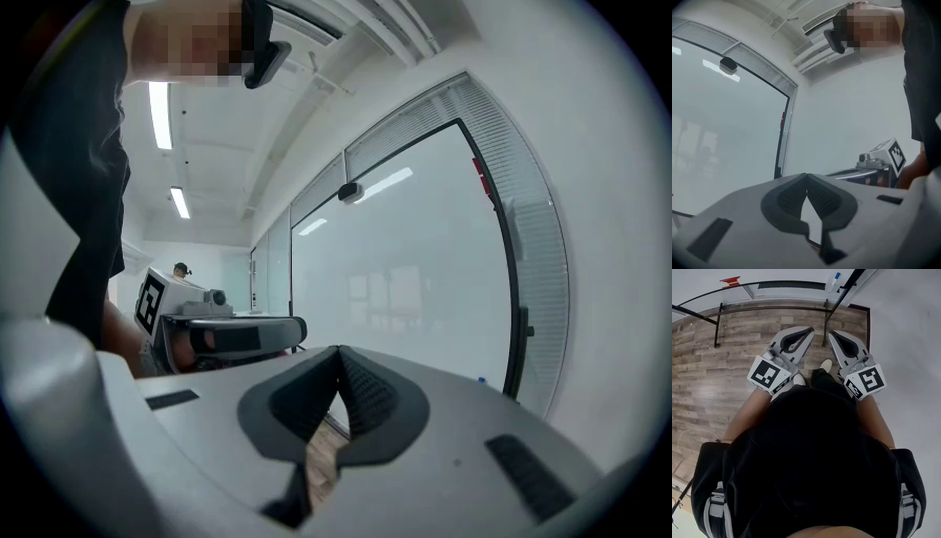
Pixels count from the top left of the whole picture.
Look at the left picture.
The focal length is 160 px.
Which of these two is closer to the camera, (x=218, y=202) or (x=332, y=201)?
(x=332, y=201)

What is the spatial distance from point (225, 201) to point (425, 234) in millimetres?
4509

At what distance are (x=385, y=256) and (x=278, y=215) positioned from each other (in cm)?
235.2

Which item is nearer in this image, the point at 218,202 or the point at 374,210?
the point at 374,210

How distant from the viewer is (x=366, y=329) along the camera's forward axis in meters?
0.602

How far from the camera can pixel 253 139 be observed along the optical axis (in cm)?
195.0

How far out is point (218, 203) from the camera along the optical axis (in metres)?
3.390

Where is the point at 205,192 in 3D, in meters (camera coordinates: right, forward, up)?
(-3.052, 2.828, 1.693)

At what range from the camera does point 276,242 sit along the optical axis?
8.317 feet

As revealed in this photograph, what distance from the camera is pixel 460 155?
1.096 feet

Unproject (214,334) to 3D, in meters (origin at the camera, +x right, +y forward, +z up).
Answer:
(-0.097, 0.101, -0.054)

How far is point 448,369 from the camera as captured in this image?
1.146ft

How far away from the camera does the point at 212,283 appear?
3616 mm

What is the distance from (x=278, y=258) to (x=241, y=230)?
277.8 cm

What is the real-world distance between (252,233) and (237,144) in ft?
8.335

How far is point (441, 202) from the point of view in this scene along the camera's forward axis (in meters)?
0.394

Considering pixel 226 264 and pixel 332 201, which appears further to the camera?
pixel 226 264
